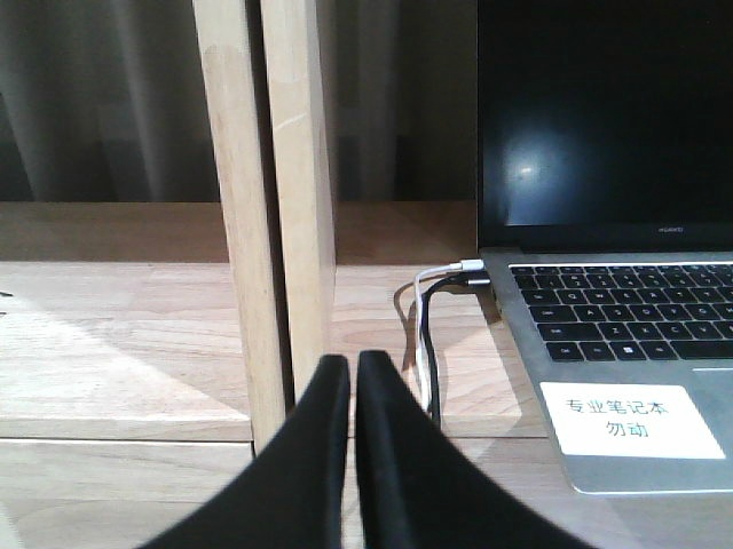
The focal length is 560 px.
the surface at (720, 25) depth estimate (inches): 16.1
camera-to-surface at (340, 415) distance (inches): 3.6
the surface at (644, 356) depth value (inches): 13.5
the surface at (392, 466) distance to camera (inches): 3.0
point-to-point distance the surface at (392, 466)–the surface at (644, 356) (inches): 12.5
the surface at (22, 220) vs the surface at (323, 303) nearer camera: surface at (323, 303)
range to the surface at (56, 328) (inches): 15.4
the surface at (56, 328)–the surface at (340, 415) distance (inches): 14.3
